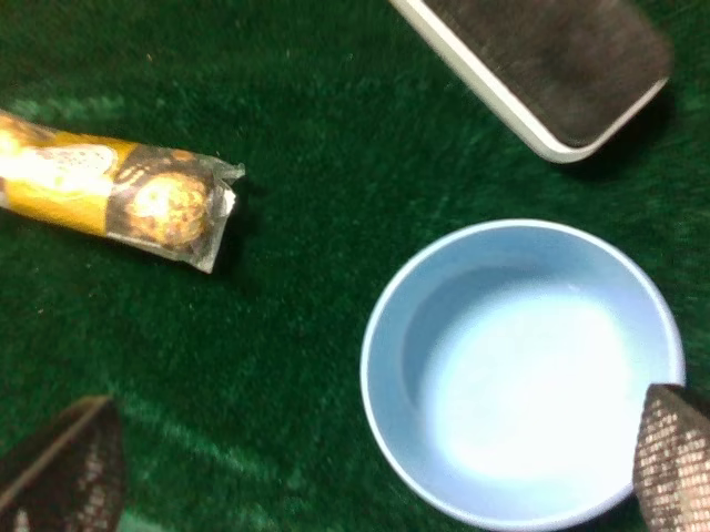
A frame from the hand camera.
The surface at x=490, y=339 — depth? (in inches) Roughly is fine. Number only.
12
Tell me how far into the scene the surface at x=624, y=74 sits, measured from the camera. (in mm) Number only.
265
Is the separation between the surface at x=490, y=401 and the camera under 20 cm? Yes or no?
No
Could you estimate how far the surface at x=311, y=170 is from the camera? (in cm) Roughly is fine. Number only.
31
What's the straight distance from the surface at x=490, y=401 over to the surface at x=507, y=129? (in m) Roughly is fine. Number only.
0.12
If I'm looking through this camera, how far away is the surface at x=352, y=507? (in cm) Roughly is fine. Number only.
30
